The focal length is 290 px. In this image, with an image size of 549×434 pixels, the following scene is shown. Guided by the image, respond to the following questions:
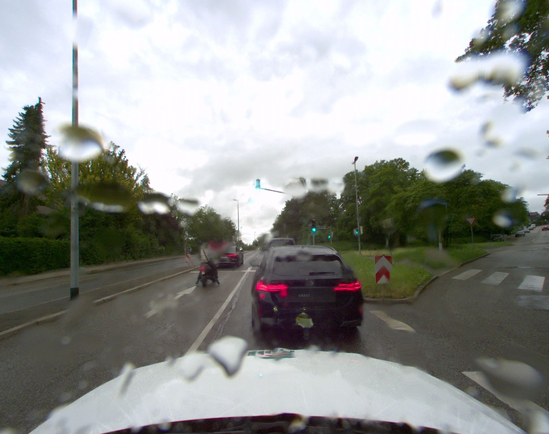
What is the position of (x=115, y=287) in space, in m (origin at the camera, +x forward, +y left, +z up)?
(9.88, 5.66, -2.47)

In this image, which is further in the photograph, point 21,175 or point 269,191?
point 21,175

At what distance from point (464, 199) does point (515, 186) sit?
174 ft

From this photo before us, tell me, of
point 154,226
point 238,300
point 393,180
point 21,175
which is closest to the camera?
point 238,300

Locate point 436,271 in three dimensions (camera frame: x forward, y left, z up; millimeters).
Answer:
(12439, -7018, -2348)

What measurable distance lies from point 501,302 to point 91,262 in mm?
26089

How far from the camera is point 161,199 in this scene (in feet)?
140

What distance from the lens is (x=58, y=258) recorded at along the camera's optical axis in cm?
1925

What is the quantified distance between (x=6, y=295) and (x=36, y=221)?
16.5 meters

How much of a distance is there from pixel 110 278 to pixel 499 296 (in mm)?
15575

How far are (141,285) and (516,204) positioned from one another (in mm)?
69991

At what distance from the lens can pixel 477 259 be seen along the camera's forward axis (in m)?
17.8

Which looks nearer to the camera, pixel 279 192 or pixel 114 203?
pixel 279 192

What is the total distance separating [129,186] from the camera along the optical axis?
29.5 meters

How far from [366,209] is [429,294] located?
128 feet

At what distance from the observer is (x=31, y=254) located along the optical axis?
16.9 m

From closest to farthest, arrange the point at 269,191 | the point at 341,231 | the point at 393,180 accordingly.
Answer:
the point at 269,191 < the point at 393,180 < the point at 341,231

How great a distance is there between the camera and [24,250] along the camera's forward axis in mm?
16488

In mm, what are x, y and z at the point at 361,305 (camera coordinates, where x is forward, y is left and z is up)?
(4177, -1285, -1299)

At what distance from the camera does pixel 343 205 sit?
52684 millimetres

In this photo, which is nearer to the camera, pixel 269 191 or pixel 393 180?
pixel 269 191

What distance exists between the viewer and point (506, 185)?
5603cm

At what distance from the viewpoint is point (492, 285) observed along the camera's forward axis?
8823mm
